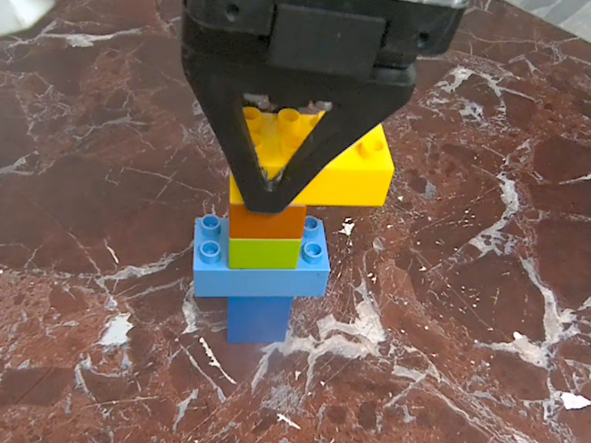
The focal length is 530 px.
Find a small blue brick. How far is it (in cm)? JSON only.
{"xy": [256, 314], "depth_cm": 27.5}
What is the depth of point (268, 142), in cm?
20.9
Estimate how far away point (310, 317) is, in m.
0.301
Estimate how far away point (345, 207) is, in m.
0.362
